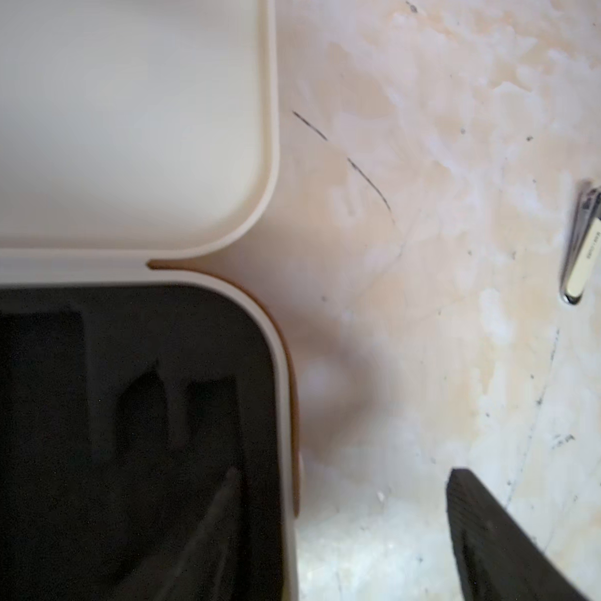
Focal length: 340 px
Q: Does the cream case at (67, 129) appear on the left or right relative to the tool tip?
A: left
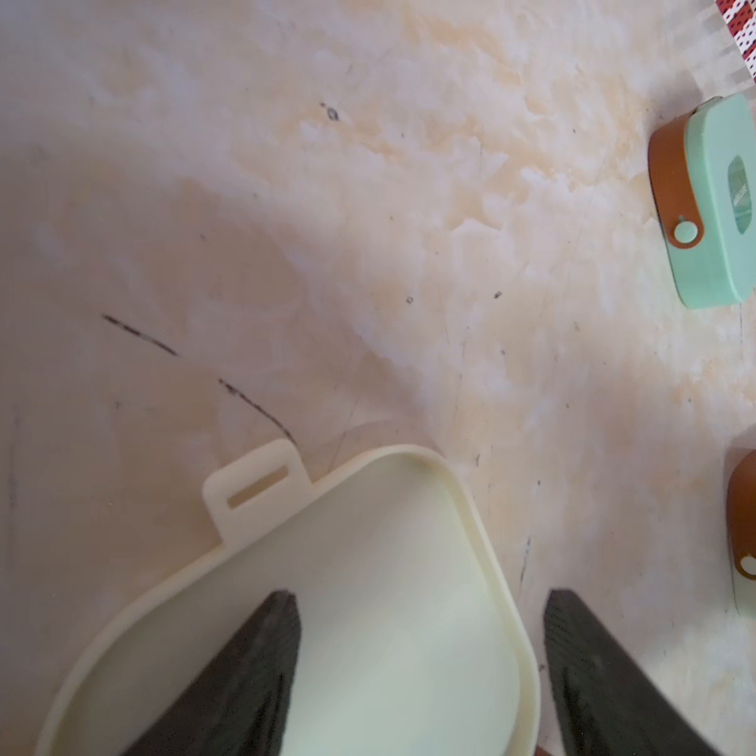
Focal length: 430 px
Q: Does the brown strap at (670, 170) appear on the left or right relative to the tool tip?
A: right
